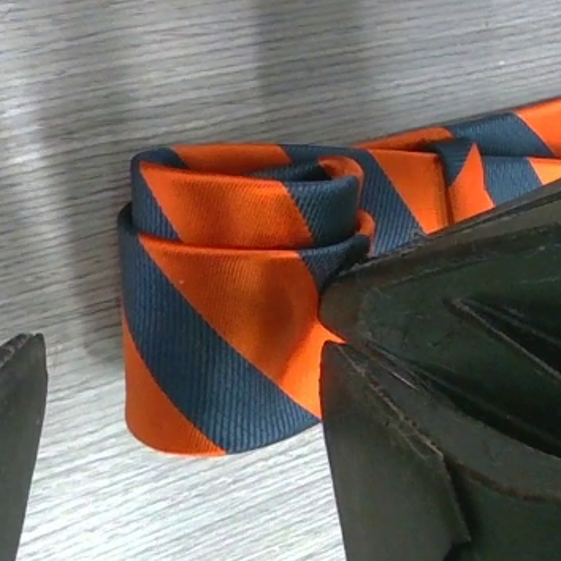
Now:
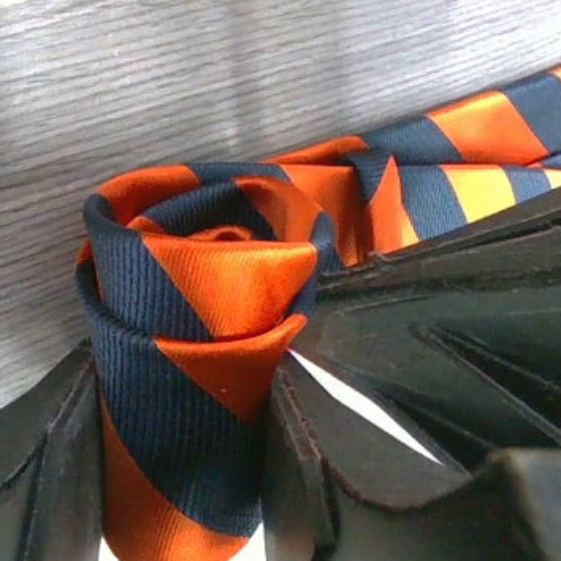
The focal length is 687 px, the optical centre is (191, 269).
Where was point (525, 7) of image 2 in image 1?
out of view
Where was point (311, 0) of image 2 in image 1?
out of view
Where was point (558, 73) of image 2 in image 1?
out of view
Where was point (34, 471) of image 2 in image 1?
on the gripper
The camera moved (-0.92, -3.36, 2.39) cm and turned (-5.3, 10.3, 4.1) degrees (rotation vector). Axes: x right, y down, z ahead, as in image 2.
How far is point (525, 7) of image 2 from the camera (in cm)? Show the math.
Match in image 1: out of view, so can't triangulate
Depth by eye ≈ 20.6 cm
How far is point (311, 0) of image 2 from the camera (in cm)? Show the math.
Match in image 1: out of view, so can't triangulate
Depth by eye ≈ 16.1 cm
